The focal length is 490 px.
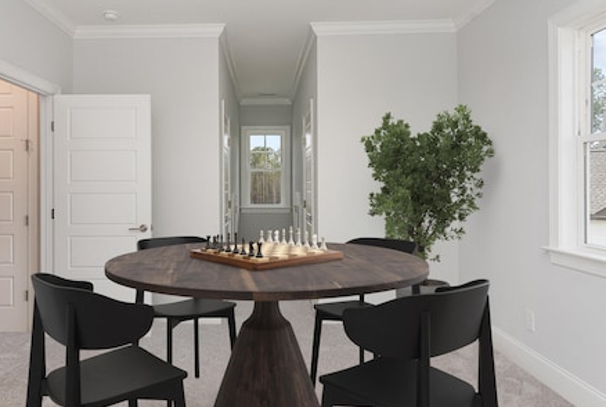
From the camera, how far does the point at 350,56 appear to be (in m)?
4.57

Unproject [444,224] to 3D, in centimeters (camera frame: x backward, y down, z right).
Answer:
(-385, 16, 107)

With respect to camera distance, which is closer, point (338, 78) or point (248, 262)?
point (248, 262)

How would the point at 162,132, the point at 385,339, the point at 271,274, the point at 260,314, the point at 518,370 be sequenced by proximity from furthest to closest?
the point at 162,132 > the point at 518,370 > the point at 260,314 > the point at 271,274 > the point at 385,339

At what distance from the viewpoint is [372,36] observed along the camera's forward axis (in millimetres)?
4565

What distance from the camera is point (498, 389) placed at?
311cm

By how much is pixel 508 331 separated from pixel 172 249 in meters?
2.61

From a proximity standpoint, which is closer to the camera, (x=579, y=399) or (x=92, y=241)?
(x=579, y=399)

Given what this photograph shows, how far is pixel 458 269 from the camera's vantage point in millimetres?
4633

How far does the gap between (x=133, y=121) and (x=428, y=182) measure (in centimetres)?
242

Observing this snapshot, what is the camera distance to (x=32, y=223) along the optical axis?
157 inches

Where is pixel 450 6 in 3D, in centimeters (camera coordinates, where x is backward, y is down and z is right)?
(-412, -165, 122)

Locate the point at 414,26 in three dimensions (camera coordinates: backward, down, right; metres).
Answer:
(-4.53, -1.63, 1.02)

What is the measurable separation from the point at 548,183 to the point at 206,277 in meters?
2.43

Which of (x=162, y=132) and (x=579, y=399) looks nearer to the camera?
(x=579, y=399)

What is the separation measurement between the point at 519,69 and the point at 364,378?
2.73m

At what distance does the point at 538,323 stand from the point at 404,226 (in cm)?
105

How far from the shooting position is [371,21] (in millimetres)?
4439

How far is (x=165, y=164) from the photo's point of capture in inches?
176

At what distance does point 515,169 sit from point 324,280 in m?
2.47

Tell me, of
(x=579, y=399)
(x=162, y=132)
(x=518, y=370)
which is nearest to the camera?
(x=579, y=399)

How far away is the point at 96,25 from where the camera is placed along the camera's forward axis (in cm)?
425

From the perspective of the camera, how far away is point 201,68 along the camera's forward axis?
446 centimetres
